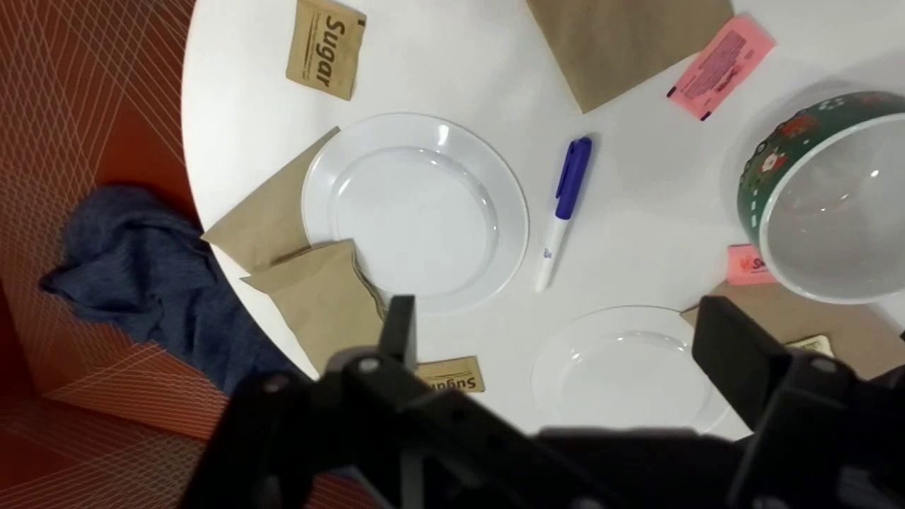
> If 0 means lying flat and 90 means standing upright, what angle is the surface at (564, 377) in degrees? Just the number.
0
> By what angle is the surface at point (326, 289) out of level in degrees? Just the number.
4
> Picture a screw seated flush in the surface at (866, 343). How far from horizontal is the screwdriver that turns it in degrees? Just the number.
89
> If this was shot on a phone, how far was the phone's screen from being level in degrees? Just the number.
32
